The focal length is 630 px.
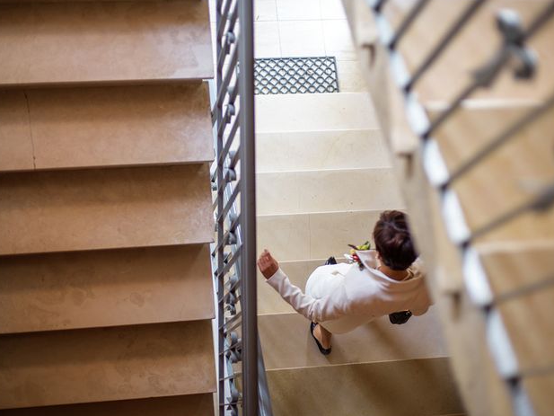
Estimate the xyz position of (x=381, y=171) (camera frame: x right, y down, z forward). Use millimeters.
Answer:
(627, -222, 3805)

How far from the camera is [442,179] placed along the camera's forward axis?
1.24m

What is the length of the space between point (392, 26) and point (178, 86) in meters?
1.38

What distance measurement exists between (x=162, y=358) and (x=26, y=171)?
101 cm

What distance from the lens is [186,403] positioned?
305 cm

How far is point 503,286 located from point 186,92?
1.80 metres

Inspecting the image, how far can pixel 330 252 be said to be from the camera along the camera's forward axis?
11.5 ft

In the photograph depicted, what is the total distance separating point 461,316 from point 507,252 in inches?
6.1

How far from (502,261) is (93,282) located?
1.97m

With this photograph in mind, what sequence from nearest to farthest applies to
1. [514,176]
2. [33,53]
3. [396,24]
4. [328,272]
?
[514,176], [396,24], [33,53], [328,272]

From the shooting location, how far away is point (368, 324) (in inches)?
128

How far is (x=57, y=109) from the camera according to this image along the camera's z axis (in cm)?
262

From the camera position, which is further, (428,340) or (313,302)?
(428,340)

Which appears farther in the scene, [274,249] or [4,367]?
[274,249]

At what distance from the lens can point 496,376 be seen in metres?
1.16

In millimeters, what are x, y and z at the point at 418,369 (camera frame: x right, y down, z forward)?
(713, 813, 3180)

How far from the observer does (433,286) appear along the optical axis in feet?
4.45

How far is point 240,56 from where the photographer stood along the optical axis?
2.03m

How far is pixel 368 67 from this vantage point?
1.56 metres

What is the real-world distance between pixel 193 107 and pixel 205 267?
2.30ft

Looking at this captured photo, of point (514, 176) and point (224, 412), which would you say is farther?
point (224, 412)

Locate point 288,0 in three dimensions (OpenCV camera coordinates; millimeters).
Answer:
(87, -1539, 4689)

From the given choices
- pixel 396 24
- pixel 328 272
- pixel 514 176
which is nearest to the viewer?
pixel 514 176
